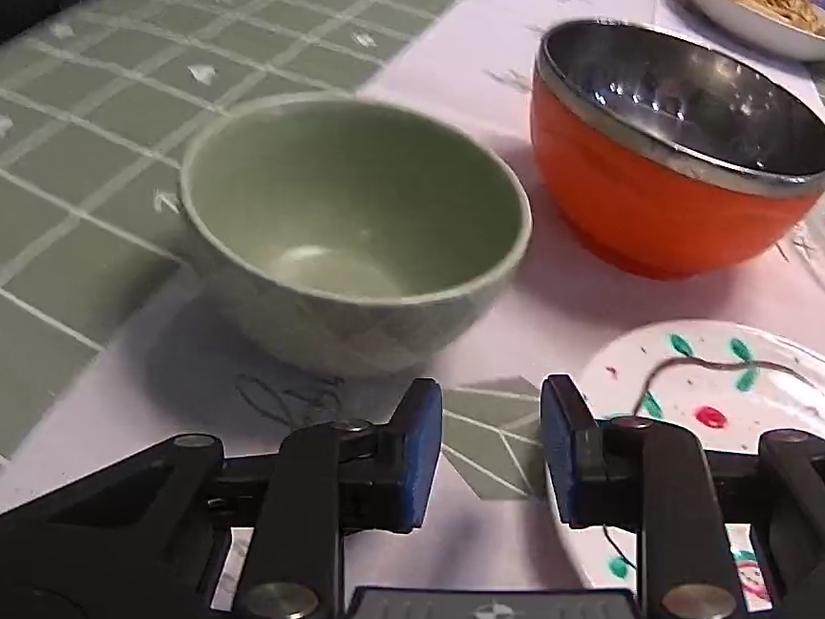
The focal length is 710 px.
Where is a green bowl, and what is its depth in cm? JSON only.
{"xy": [351, 226], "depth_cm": 23.3}
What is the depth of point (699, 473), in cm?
8.8
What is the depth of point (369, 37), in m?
0.40
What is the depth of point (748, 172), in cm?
22.3
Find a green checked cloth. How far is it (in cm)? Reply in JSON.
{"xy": [59, 120], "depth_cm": 26.6}
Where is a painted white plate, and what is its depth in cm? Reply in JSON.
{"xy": [736, 407], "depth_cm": 22.6}
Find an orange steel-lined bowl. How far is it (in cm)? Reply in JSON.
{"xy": [674, 151], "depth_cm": 22.3}
